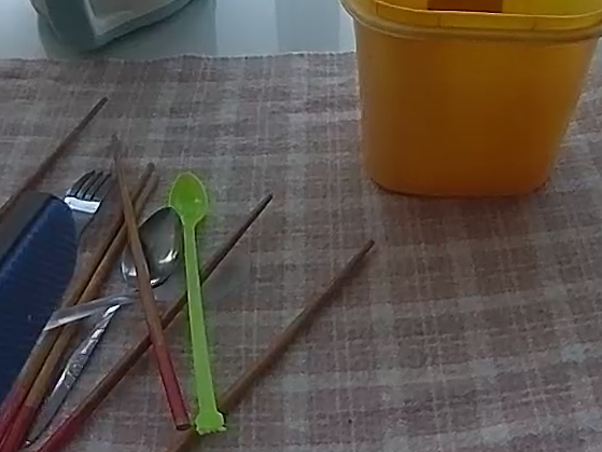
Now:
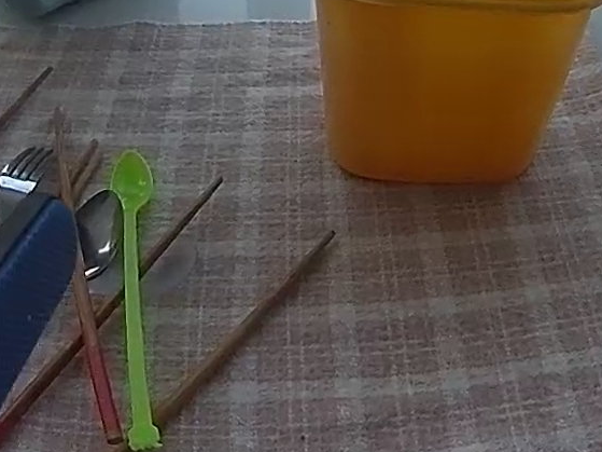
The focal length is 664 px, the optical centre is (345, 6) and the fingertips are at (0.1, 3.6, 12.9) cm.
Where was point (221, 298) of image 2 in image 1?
[273, 302]
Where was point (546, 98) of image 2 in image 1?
[560, 119]
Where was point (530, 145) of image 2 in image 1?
[547, 161]
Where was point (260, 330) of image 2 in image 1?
[308, 329]
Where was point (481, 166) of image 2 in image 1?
[503, 181]
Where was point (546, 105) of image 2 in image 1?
[560, 125]
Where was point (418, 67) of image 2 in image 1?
[445, 94]
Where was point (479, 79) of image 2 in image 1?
[500, 103]
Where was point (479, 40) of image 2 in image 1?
[499, 69]
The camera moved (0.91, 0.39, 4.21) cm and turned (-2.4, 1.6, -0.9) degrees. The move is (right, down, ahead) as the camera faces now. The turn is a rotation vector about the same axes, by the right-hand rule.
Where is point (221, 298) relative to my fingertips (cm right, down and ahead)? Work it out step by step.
In image 1: (273, 302)
Lens distortion: too large to triangulate
Depth by eye ≈ 29.4 cm
Right of the camera ≈ -6.0 cm
Down from the camera ≈ 14.1 cm
From the fingertips = (right, down, depth) - fingertips = (-6.0, 14.1, 29.4) - (0.1, 3.6, 12.9) = (-6.1, 10.5, 16.5) cm
Would closing now pinch that exact spot? no
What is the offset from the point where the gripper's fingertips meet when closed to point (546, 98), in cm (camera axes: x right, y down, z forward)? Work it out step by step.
In image 1: (560, 119)
Lens distortion: small
With the camera's turn undone = (560, 119) rotated by (2.4, -1.6, 0.9) degrees = (537, 93)
Shift in x = 537 - 546 = -9 px, too small to triangulate
Depth by eye ≈ 31.7 cm
Right of the camera ≈ 10.0 cm
Down from the camera ≈ 4.6 cm
From the fingertips = (right, down, depth) - fingertips = (10.0, 4.6, 31.7) - (0.1, 3.6, 12.9) = (9.9, 1.0, 18.8) cm
Would closing now pinch that exact spot? no
